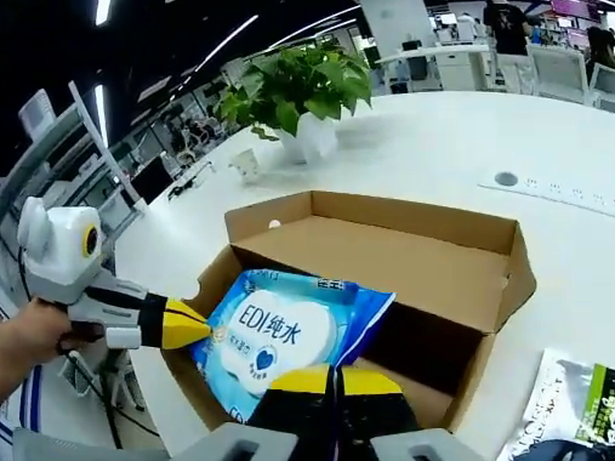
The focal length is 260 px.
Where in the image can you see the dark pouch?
(581, 428)

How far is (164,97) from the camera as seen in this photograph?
16.256ft

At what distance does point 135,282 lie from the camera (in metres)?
0.606

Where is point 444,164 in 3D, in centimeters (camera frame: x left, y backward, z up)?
(-24.4, -40.4, 12.3)

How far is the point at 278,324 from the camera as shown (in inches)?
6.40

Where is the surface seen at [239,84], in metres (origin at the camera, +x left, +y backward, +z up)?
(0.156, -0.487, 0.323)

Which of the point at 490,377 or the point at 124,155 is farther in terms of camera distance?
the point at 124,155

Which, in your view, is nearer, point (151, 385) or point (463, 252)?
point (463, 252)

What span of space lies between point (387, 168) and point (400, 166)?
27 mm

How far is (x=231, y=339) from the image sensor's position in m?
0.181

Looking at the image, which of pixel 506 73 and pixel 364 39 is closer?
pixel 506 73

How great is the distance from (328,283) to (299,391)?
0.085 metres

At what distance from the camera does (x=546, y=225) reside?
220 mm

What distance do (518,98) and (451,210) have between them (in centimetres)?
68.8

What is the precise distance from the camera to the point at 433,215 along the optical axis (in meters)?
0.271

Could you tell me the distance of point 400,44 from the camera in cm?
385.6

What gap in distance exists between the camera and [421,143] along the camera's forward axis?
49.3 cm

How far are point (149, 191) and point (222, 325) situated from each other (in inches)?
96.26
